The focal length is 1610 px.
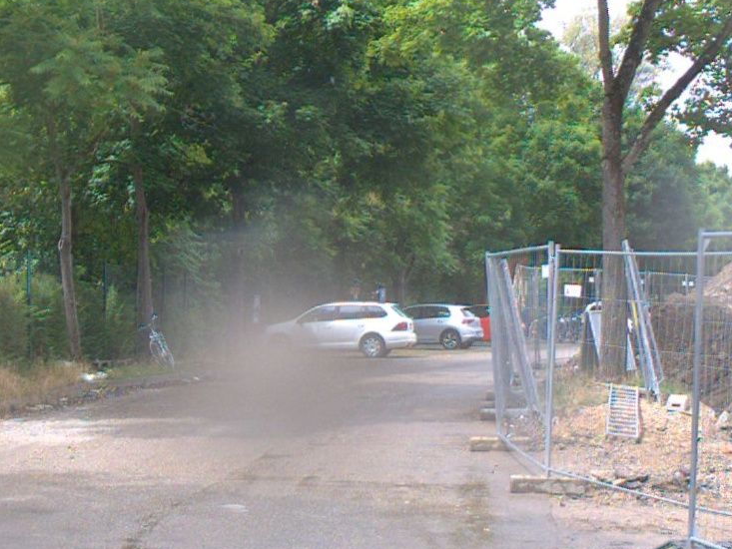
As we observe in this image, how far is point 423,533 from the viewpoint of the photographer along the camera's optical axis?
11.0 meters

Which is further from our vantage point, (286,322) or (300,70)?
(286,322)

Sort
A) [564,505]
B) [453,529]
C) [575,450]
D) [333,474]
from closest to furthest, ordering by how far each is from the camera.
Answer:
[453,529] < [564,505] < [333,474] < [575,450]

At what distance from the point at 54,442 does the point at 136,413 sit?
3.89m

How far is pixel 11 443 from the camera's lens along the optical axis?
17.1 meters

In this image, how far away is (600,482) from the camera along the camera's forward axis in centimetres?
1388

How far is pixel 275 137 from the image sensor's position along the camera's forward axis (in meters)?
33.4

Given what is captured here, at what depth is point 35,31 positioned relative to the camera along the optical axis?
78.7 ft

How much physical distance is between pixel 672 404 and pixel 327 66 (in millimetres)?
14089

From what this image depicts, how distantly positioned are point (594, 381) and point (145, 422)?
19.8ft

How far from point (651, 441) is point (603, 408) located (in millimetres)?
2533

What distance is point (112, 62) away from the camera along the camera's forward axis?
20384mm

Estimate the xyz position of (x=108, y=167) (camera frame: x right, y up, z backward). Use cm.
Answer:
(-536, 212, -3334)

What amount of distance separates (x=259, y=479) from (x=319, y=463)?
136cm

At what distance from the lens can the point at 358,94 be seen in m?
32.4

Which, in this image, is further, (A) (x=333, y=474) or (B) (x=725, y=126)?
(B) (x=725, y=126)

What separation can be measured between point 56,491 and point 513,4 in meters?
10.6

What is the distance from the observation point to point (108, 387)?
25858mm

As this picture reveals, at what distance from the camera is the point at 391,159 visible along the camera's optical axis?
36.4 meters

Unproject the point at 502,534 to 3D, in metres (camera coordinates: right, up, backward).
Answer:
(0.92, -1.69, -11.03)

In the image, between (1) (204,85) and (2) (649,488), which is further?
(1) (204,85)

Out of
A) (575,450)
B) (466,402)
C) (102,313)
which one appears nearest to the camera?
(575,450)

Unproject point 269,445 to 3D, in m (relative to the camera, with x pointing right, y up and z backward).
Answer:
(-1.05, -1.77, -17.45)
